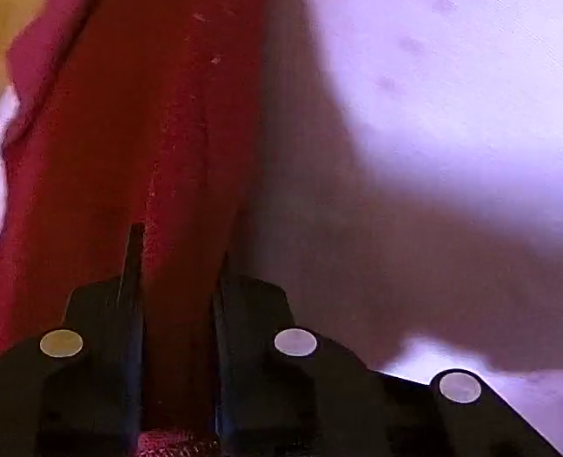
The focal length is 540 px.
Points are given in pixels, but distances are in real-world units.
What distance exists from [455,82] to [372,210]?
3.5 centimetres

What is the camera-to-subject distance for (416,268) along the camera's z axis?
0.11m

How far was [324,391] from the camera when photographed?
7.7 centimetres

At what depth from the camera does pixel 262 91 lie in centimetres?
16.9

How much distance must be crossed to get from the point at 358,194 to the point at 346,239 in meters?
0.01

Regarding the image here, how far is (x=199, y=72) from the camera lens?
154 millimetres

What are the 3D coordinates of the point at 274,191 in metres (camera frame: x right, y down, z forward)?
(-0.002, -0.011, 0.157)

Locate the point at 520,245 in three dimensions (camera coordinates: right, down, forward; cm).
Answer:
(4.6, 0.5, 9.6)

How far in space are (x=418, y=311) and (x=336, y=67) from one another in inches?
2.77

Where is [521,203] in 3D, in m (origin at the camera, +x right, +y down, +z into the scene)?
(0.046, -0.003, 0.096)

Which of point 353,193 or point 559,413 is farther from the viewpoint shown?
point 353,193

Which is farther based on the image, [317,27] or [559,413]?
[317,27]

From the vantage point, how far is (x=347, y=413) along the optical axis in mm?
73

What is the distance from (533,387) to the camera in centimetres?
9.2

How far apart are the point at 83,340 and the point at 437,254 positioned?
71 mm

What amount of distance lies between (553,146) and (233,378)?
0.226 feet

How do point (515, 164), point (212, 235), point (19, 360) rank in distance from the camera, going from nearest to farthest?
point (19, 360) < point (515, 164) < point (212, 235)

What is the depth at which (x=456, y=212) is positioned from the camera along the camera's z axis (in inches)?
4.25

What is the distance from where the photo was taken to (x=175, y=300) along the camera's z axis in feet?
0.36

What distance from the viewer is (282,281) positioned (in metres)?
0.15

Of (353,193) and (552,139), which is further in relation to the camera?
(353,193)

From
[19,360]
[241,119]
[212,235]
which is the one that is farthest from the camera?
[241,119]

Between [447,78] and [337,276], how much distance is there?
0.174 ft
